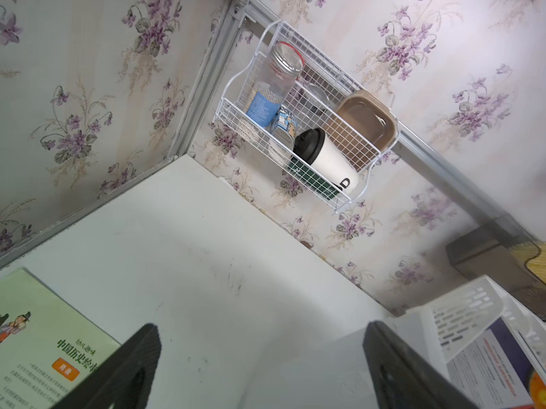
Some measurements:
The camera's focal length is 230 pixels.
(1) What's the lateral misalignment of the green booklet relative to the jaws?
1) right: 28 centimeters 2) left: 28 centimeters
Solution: 2)
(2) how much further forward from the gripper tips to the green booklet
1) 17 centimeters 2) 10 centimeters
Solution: 2)
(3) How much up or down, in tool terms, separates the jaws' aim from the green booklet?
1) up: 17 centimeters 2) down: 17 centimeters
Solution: 2)
